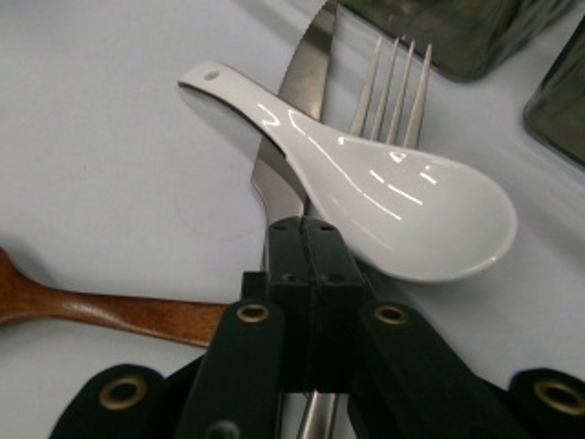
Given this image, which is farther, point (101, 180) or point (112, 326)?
point (101, 180)

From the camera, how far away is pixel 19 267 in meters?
0.122

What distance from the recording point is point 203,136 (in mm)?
150

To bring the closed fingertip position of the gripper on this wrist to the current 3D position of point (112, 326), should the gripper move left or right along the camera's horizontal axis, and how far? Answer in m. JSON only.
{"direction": "left", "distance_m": 0.050}

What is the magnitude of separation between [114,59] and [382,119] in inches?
4.80

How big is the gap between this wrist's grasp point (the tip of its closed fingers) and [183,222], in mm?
43

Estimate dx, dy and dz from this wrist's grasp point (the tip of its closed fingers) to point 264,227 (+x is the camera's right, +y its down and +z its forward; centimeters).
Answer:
(-0.9, -0.4, 1.9)

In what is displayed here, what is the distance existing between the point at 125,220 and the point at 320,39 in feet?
0.342

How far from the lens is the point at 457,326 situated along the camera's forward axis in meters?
0.116

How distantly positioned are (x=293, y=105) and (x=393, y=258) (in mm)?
70

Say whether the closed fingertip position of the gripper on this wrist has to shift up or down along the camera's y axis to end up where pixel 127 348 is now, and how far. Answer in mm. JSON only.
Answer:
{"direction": "down", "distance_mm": 33}

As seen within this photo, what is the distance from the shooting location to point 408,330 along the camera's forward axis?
66 millimetres

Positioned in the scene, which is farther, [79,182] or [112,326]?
[79,182]

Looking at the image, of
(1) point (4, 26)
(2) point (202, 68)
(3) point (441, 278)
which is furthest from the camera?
(1) point (4, 26)

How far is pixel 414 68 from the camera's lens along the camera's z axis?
0.518 ft

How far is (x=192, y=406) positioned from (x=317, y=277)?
3.4 centimetres

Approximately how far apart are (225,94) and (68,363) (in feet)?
0.337

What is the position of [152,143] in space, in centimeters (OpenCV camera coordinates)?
(-5.4, -3.0, 15.0)

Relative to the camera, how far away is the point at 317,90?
0.149 meters

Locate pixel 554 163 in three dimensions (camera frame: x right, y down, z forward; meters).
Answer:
(0.085, -0.018, 0.137)

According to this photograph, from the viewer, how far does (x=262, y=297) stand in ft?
0.258

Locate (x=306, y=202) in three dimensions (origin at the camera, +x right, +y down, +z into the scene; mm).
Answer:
(4, -6, 129)

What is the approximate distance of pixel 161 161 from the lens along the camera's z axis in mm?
146

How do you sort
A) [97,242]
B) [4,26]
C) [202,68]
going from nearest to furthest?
[97,242] → [202,68] → [4,26]

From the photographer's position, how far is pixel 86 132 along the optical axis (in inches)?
6.12

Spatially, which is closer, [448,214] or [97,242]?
[448,214]

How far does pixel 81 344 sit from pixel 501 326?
0.405 ft
